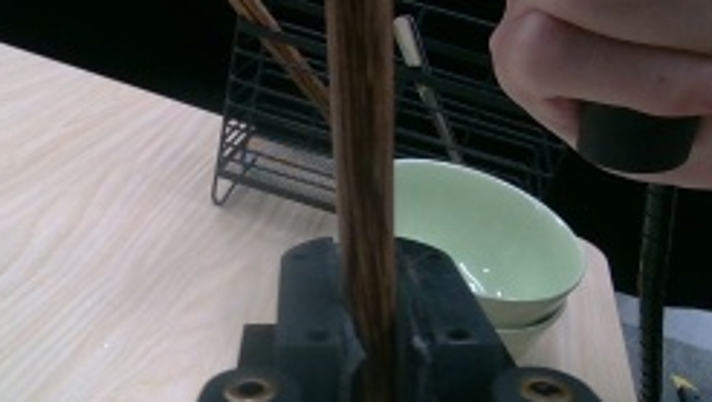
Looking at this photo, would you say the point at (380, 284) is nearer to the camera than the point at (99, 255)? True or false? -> true
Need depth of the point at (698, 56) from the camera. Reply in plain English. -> Judging by eye, the point at (698, 56) is 15 cm from the camera.
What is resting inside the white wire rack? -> The wire rack is black; it holds utensils.
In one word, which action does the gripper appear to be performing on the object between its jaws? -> Holding
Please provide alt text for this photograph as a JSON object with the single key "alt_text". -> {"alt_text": "A dark gripper holds a brown wooden stick above a pale wooden table, with green bowls, a black wire rack and part of a person's hand nearby."}
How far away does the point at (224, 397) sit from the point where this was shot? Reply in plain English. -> The camera's distance to the point at (224, 397) comes out to 7 cm.
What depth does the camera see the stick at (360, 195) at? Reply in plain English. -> Measured from the camera, the stick at (360, 195) is 8 cm away.
